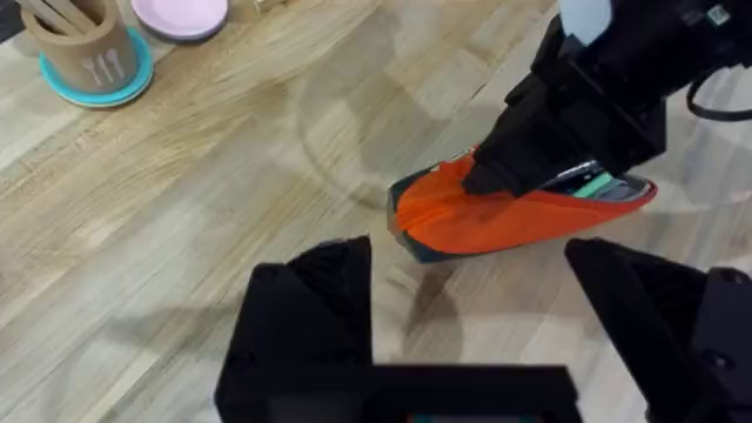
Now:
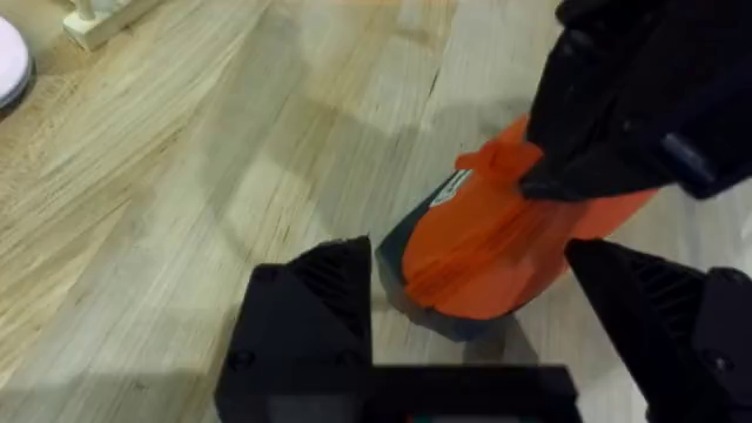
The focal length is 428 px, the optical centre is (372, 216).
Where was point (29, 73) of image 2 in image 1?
[225, 18]
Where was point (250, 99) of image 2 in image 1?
[345, 68]
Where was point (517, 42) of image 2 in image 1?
hidden
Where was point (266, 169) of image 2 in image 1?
[341, 114]
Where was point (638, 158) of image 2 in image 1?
[498, 153]
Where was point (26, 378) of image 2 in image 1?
[182, 184]
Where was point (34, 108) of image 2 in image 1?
[220, 40]
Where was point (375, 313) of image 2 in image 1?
[374, 223]
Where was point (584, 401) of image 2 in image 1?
[491, 330]
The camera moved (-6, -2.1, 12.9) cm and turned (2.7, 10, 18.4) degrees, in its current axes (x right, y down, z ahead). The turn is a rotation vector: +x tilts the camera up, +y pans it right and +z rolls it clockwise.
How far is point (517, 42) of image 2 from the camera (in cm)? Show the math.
Same point in image 1: hidden, so can't triangulate
Depth by eye ≈ 38.8 cm
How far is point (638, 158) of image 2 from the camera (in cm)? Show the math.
Same point in image 1: (498, 153)
Lens distortion: small
With the camera's turn undone = (498, 153) rotated by (-2.7, -10, -18.4) degrees = (399, 151)
Disparity in x = 399 - 638 = -239 px
Pixels from centre = 399 - 372 = 27 px
Depth = (focal length * move right - pixels from centre * move ahead) / disparity = (428 * (-6) - 27 * 12.9) / (-239) = (-2568 - 348.3) / (-239) = -2916.3 / (-239) = 12.2 cm
